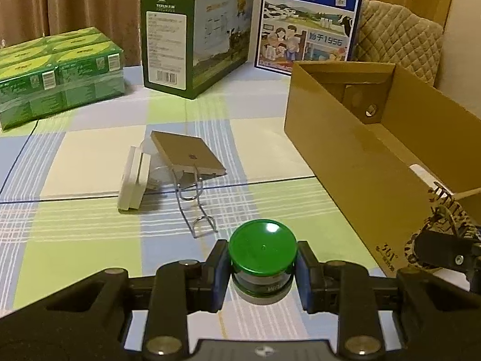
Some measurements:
A hand reaching in from which edge of the photo is less likely to knock the tan box at pixel x=362, y=156, right or left? -> left
Which direction, left or right, would a camera pan that heads away from the tan box at pixel x=362, y=156? -> left
